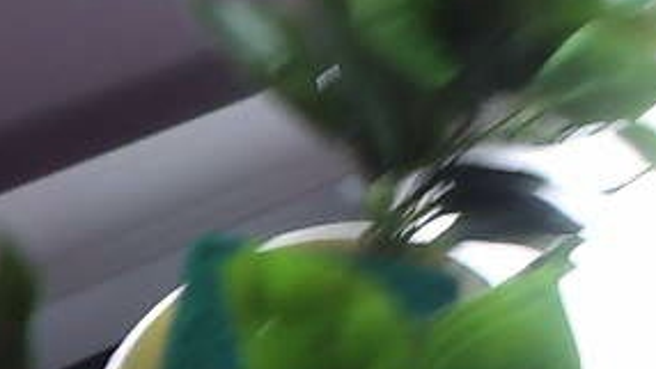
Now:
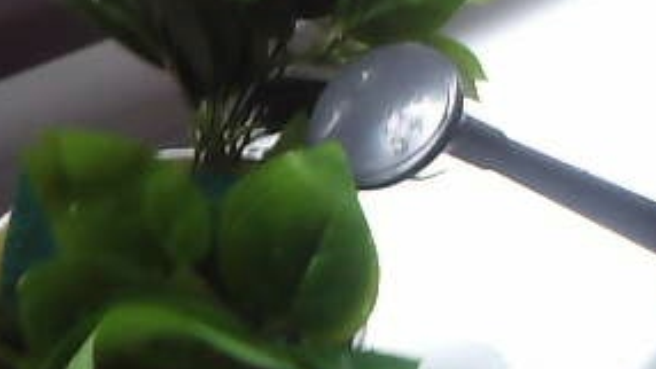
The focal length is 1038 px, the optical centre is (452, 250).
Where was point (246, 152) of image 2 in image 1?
[420, 235]
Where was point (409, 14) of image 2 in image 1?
[612, 96]
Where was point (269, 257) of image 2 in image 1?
out of view
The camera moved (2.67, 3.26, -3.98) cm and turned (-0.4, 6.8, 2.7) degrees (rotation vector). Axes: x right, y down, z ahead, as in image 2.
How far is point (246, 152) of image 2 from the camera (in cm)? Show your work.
In image 1: (420, 235)
Lens distortion: small
Corrected for the turn = (420, 235) rotated by (0.4, -6.8, -2.7) degrees = (295, 232)
Shift in y = 232 - 152 = 80 px
Pixels from centre = 232 - 250 = -18 px
Depth = (focal length · move down - pixels from centre · move ahead) / shift = (1038 · 3.26 - (-18) · (-3.98)) / 80 = (3383.88 - 71.64) / 80 = 3312.24 / 80 = 41.4 cm
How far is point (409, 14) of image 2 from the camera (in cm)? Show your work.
In image 1: (612, 96)
Lens distortion: small
Corrected for the turn = (612, 96) rotated by (0.4, -6.8, -2.7) degrees = (480, 86)
Shift in y = 86 - 14 = 72 px
Pixels from centre = 86 - 250 = -164 px
Depth = (focal length · move down - pixels from centre · move ahead) / shift = (1038 · 3.26 - (-164) · (-3.98)) / 72 = (3383.88 - 652.72) / 72 = 2731.16 / 72 = 37.9 cm
